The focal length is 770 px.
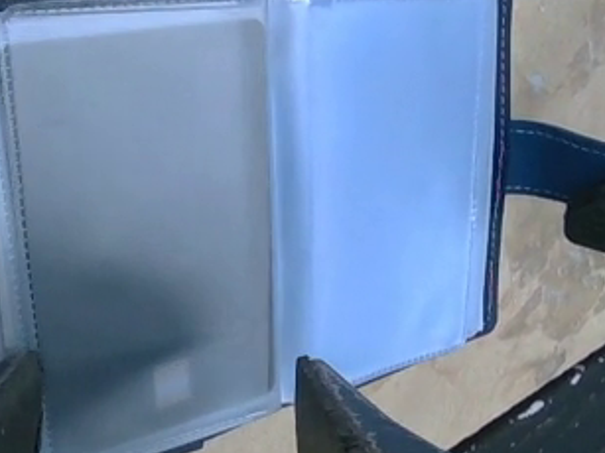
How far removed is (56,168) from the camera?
135 mm

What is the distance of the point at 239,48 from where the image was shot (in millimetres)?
154

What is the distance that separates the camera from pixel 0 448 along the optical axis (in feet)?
0.359

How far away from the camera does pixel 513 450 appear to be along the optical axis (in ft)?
0.891

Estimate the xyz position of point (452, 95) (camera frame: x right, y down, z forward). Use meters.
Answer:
(0.037, -0.033, 0.198)

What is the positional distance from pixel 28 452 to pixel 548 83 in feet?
0.615

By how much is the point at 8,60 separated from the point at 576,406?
9.60 inches

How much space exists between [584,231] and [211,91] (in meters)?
0.116

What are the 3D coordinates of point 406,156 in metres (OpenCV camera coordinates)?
(0.025, -0.017, 0.192)

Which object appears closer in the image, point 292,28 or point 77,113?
point 77,113

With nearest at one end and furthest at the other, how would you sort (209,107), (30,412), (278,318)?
(30,412) < (209,107) < (278,318)

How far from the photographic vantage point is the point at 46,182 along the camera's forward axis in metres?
0.135

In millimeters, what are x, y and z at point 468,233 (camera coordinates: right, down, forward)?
(44, 2, 214)

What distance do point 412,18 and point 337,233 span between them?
5.3 cm

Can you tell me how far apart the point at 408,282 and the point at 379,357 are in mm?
21

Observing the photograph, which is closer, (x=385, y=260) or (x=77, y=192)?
(x=77, y=192)

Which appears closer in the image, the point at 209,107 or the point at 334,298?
the point at 209,107

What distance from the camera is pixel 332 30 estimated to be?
6.66 inches

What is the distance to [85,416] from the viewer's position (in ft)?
0.496

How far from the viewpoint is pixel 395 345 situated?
0.672 ft

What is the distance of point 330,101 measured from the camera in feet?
0.566

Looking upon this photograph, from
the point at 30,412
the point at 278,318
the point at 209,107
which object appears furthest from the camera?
the point at 278,318

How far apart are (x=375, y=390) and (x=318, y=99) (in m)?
0.092
